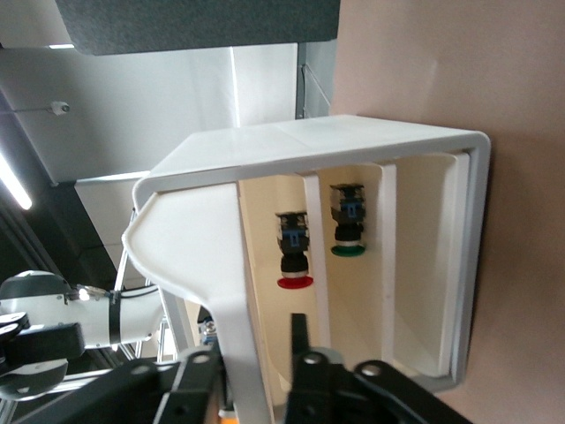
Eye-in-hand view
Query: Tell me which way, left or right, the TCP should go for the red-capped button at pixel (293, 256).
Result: Right for the red-capped button at pixel (293, 256).
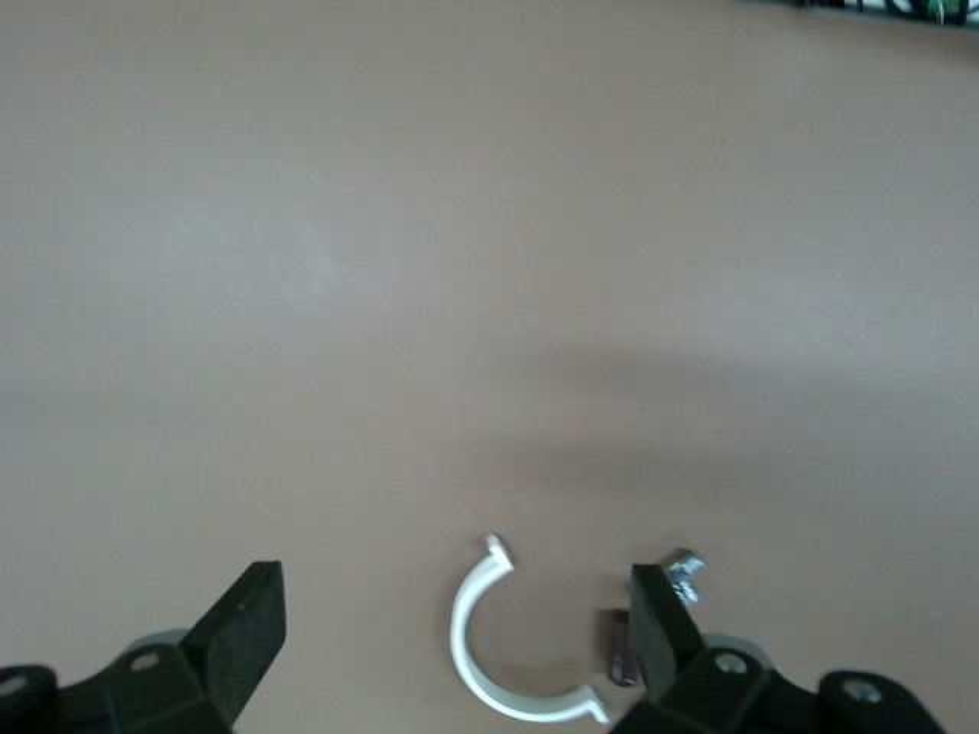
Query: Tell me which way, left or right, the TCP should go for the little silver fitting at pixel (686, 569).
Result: Right for the little silver fitting at pixel (686, 569).
